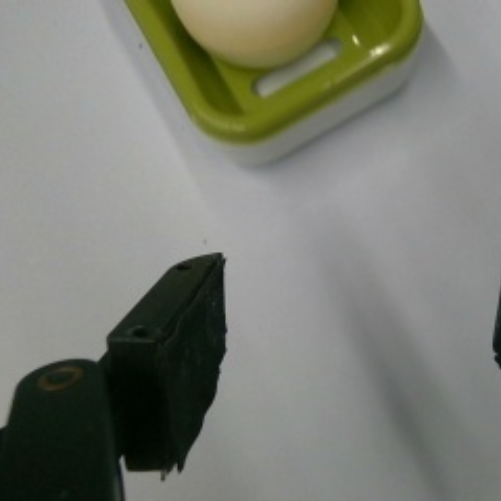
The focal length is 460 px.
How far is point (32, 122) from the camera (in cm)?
20.3
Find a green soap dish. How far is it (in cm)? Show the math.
Pixel: (259, 109)
Edge pixels: (168, 81), (403, 81)
Span in pixels = 403 - 168 = 235 px
Real span ≈ 8.7 cm
Depth = focal length · real span / span in pixels = 460 · 8.7 / 235 = 17.0 cm
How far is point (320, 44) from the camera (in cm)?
18.8
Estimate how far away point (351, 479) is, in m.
0.17
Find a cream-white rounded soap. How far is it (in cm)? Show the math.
Pixel: (257, 34)
Edge pixels: (191, 33), (322, 33)
Span in pixels = 322 - 191 = 131 px
Real span ≈ 4.8 cm
Depth = focal length · real span / span in pixels = 460 · 4.8 / 131 = 16.9 cm
